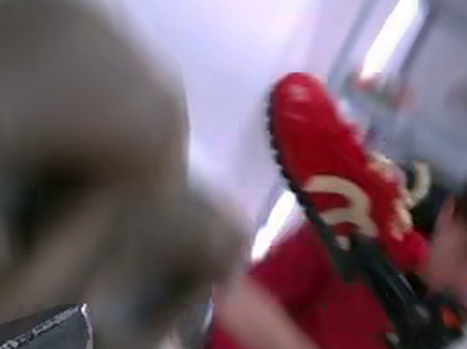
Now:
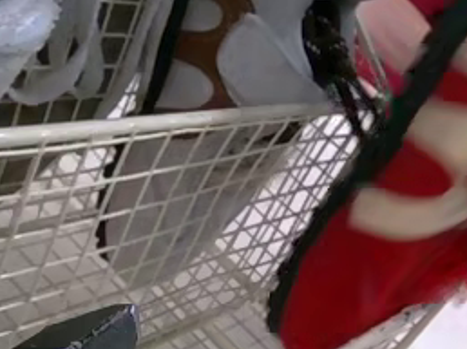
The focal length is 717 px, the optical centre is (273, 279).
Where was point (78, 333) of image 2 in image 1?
on the gripper
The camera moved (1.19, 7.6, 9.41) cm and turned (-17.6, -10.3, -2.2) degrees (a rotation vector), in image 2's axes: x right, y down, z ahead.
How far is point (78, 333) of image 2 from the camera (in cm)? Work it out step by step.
In image 1: it moves with the camera, so can't triangulate
Depth by eye ≈ 8.6 cm
